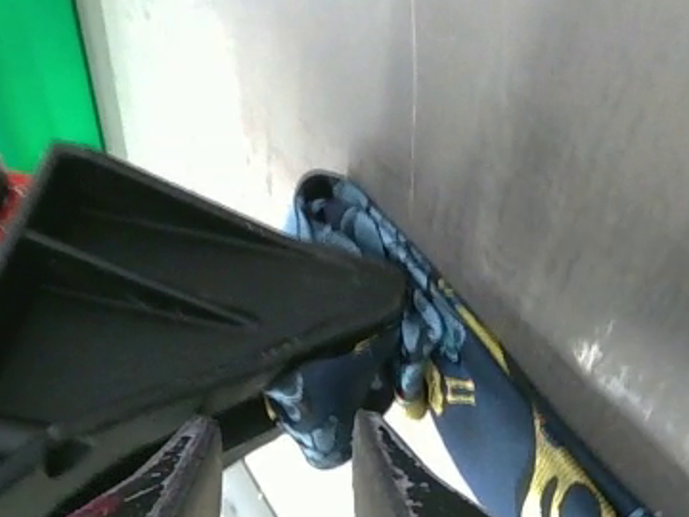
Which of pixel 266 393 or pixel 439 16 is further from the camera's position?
pixel 266 393

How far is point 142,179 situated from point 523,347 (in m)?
0.085

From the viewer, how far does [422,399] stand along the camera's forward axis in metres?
0.173

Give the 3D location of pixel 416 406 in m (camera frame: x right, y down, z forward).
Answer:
(0.017, 0.035, 0.174)

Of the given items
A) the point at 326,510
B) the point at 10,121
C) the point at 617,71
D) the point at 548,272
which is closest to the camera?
the point at 617,71

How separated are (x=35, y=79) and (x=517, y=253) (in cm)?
31.8

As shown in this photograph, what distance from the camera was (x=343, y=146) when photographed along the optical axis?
0.185 m

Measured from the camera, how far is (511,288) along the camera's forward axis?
146 millimetres

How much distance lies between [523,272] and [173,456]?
0.071m

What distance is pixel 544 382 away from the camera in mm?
146

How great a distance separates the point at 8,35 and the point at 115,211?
244mm

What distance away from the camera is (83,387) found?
13.3 centimetres

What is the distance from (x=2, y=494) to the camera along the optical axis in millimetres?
115

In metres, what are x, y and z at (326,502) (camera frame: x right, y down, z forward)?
(-0.007, 0.100, 0.299)

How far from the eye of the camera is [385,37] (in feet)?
0.510

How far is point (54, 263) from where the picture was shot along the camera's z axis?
143 millimetres

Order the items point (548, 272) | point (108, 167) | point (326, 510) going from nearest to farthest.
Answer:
1. point (548, 272)
2. point (108, 167)
3. point (326, 510)

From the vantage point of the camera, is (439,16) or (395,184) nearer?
(439,16)

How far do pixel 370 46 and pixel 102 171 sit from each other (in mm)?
62

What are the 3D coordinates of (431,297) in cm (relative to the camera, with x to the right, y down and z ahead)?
(1.9, 0.9, 16.5)

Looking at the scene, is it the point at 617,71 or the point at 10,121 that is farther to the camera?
the point at 10,121

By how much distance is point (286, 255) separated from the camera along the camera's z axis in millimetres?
161

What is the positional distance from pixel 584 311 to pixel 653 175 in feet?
0.097
